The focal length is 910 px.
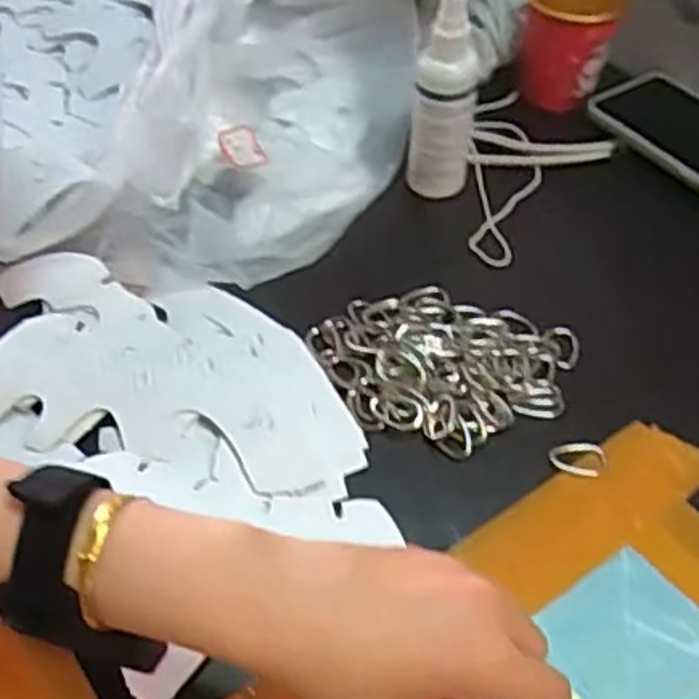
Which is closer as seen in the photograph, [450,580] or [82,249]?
[450,580]

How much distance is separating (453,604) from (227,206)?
35.6 centimetres

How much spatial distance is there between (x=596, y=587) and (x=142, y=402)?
0.829ft

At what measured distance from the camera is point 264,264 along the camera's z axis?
57.8 centimetres

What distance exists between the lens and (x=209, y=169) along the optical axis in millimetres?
604

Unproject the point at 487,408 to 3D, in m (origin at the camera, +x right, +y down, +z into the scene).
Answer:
(0.075, 0.034, 0.508)

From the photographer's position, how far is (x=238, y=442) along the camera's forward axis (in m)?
0.472

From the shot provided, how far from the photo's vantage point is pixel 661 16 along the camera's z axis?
0.682m

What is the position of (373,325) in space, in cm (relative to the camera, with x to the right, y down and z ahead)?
(1.3, -1.3, 54.6)

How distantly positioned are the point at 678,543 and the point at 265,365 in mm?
234

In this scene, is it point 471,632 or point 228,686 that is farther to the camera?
point 228,686

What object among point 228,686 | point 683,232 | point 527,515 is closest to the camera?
point 228,686

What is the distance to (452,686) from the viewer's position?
0.318m

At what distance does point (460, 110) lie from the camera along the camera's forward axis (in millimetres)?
586

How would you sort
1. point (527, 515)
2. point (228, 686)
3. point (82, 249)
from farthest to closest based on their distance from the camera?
point (82, 249) > point (527, 515) > point (228, 686)

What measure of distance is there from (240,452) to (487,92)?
37.9cm

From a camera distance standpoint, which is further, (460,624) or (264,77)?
(264,77)

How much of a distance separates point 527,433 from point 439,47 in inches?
9.38

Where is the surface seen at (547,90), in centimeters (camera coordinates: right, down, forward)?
(14.3, -18.8, 71.9)

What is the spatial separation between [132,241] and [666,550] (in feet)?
1.153

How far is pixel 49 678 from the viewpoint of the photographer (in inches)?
15.28

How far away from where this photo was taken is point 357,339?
1.771 ft

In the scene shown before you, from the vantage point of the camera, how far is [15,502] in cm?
32.5
